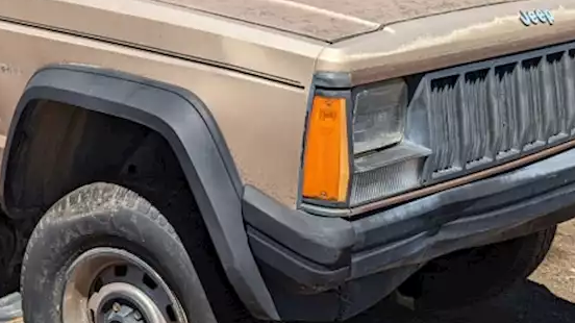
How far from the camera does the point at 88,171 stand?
11.0 ft

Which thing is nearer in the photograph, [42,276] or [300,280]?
[300,280]

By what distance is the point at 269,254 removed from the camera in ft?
8.70

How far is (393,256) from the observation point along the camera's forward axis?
2.72 metres

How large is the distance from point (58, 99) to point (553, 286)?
276 cm

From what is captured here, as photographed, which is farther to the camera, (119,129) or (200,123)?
(119,129)

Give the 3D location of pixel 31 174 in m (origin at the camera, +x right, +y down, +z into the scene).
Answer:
(-0.85, 0.04, 3.38)

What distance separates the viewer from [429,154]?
112 inches

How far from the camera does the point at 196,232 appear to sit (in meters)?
2.96

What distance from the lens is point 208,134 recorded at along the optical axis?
8.96ft

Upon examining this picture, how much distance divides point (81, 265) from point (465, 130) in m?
1.22

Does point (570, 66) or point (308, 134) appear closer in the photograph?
point (308, 134)

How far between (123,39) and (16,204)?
0.79 metres

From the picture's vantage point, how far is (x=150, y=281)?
3136 mm

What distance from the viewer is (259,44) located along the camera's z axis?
8.85ft

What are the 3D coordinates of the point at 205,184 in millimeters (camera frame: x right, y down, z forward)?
(-213, 61, 2702)

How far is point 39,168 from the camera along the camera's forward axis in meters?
3.37

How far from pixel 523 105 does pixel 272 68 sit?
909 millimetres

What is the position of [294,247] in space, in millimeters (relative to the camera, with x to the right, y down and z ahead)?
(15, 212, 2594)

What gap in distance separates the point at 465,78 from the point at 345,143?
55 centimetres

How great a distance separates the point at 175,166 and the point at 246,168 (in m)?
0.50
